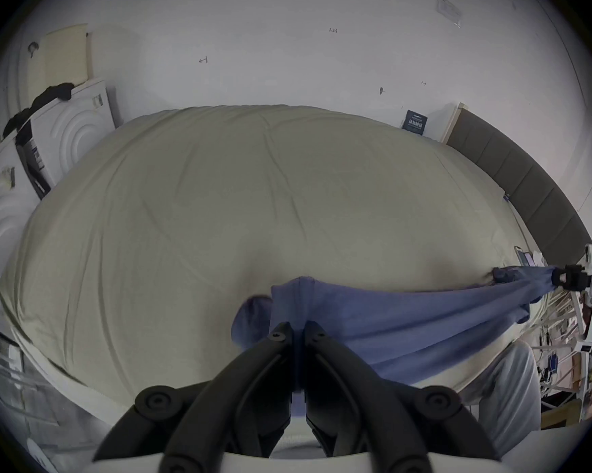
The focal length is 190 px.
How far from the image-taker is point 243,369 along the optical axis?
0.197 ft

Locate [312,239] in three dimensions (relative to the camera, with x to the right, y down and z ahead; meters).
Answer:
(0.024, 0.005, 0.288)

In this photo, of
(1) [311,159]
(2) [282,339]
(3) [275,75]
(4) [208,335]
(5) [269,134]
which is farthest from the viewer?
(3) [275,75]

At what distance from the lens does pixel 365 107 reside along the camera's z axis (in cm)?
92.7

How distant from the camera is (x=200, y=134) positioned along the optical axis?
0.494 meters

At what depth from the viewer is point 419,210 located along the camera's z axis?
38.4cm

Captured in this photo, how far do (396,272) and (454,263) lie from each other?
0.166 metres

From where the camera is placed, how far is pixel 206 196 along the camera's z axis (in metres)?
0.318

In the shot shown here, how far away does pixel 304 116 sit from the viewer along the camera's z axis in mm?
699

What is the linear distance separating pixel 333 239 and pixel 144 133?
2.546 feet

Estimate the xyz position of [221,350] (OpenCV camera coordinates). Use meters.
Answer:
(-0.081, 0.123, 0.174)

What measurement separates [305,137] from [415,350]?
579mm

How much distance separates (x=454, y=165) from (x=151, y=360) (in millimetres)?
1147

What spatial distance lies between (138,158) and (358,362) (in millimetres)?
634

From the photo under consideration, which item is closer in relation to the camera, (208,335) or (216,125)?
(208,335)

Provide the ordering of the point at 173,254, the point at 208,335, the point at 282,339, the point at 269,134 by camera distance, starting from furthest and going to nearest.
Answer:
the point at 269,134, the point at 173,254, the point at 208,335, the point at 282,339

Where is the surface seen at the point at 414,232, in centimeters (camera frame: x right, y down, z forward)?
(23.5, -1.0, 33.5)

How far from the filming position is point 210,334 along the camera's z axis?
0.601ft

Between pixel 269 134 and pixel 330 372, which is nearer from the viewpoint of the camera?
pixel 330 372

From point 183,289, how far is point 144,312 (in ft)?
0.207

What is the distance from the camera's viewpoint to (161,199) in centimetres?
30.3

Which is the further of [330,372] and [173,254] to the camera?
[173,254]

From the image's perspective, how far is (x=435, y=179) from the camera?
1.681 feet
